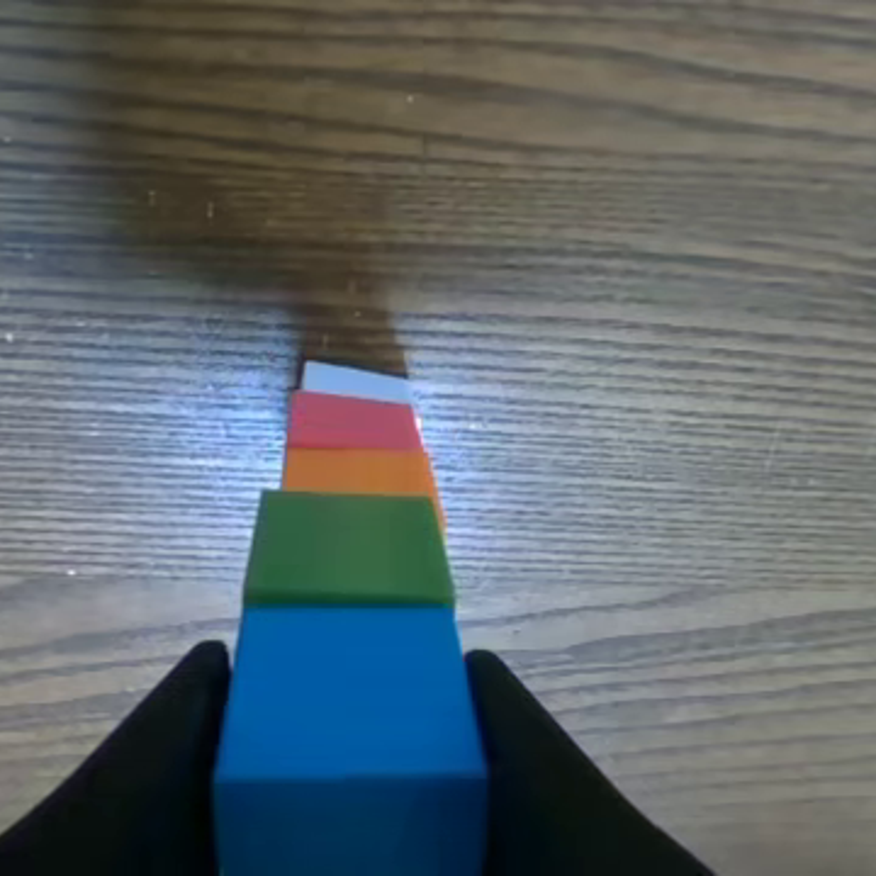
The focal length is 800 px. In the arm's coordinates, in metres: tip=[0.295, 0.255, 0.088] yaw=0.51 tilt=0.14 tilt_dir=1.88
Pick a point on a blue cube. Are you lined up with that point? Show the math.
Blue cube: at (351, 728)
Going straight down, the gripper lands at: (344, 690)
Offset right in the image ≈ 0.000 m
Offset up in the image ≈ 0.009 m (measured parallel to the ground, though from here the point appears below the landing spot)
Image right, in the arm's axes = (cos(yaw), sin(yaw)) = (cos(0.51), sin(0.51)) = (0.873, 0.488)
Image up, in the arm's axes = (-sin(yaw), cos(yaw)) = (-0.488, 0.873)
Move = offset right × image right + offset up × image up = 0.000 × (0.873, 0.488) + 0.009 × (-0.488, 0.873) = (-0.004, 0.008) m
Goal = tip + move = (0.295, 0.255) + (-0.004, 0.008) = (0.291, 0.263) m
Distance to move = √((-0.004)² + 0.008²) = 0.009 m
Lined up (within 0.02 m)? 0.009 < 0.02, so yes
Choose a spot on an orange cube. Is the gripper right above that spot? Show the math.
Orange cube: at (358, 473)
Going straight down, the gripper lands at: (344, 690)
Offset right in the image ≈ 0.003 m
Offset up in the image ≈ 0.012 m
Image right, in the arm's axes = (cos(yaw), sin(yaw)) = (cos(0.51), sin(0.51)) = (0.873, 0.488)
Image up, in the arm's axes = (-sin(yaw), cos(yaw)) = (-0.488, 0.873)
Move = offset right × image right + offset up × image up = 0.003 × (0.873, 0.488) + 0.012 × (-0.488, 0.873) = (-0.003, 0.012) m
Goal = tip + move = (0.295, 0.255) + (-0.003, 0.012) = (0.292, 0.267) m
Distance to move = √((-0.003)² + 0.012²) = 0.012 m
Lined up (within 0.02 m)? 0.012 < 0.02, so yes
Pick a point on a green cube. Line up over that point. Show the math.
Green cube: at (346, 551)
Going straight down, the gripper lands at: (344, 690)
Offset right in the image ≈ 0.000 m
Offset up in the image ≈ 0.014 m
Image right, in the arm's axes = (cos(yaw), sin(yaw)) = (cos(0.51), sin(0.51)) = (0.873, 0.488)
Image up, in the arm's axes = (-sin(yaw), cos(yaw)) = (-0.488, 0.873)
Move = offset right × image right + offset up × image up = 0.000 × (0.873, 0.488) + 0.014 × (-0.488, 0.873) = (-0.007, 0.012) m
Goal = tip + move = (0.295, 0.255) + (-0.007, 0.012) = (0.288, 0.267) m
Distance to move = √((-0.007)² + 0.012²) = 0.014 m
Lined up before moving (within 0.02 m)? 0.014 < 0.02, so yes
